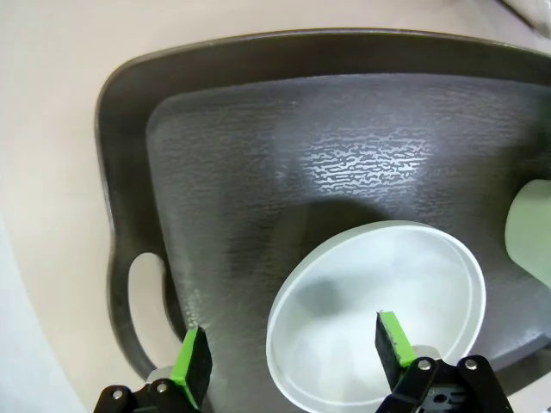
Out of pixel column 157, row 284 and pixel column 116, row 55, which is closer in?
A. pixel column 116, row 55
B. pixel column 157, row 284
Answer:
A.
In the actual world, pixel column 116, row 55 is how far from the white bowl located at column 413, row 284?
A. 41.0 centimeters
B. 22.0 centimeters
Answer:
B.
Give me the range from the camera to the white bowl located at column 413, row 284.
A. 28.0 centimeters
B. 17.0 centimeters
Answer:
B.
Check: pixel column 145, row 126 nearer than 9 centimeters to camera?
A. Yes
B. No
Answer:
B.
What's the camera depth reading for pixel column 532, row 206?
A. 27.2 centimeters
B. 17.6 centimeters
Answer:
B.
